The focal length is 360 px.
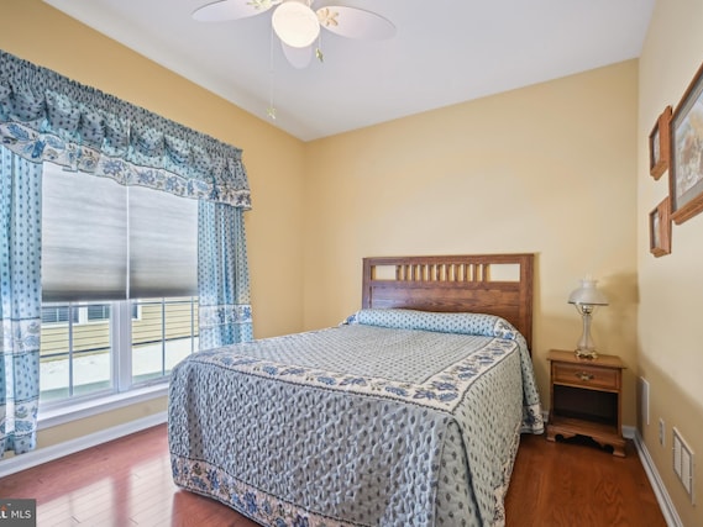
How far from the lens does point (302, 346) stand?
7.05 ft

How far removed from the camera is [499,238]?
9.91 ft

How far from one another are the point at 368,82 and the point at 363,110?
512mm

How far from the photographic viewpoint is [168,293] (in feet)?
9.07

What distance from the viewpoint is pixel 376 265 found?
3622mm

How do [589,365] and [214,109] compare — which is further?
[214,109]

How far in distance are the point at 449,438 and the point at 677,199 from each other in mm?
1471

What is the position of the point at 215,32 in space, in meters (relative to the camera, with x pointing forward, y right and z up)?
(2.29, -0.88, 1.48)

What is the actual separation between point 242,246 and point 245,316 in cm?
63

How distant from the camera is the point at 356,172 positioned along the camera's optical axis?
3.82 m

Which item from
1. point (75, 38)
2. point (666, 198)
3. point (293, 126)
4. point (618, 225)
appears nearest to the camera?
point (666, 198)

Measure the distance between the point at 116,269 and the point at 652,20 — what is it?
12.2 feet

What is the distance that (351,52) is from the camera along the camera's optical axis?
2491 mm

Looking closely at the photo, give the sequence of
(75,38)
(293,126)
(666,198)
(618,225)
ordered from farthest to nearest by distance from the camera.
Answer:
1. (293,126)
2. (618,225)
3. (75,38)
4. (666,198)

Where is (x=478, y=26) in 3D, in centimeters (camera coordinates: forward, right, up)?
(225, 79, 147)

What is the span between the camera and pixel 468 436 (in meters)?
1.19

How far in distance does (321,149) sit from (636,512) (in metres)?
3.80

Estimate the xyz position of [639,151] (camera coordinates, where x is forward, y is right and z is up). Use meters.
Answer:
(2.52, 1.99, 0.78)

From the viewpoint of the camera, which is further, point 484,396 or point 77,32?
point 77,32

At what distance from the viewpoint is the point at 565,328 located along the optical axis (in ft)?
9.03

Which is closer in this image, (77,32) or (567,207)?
(77,32)

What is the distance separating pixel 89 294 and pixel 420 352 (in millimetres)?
2119

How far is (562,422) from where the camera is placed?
2.48 metres
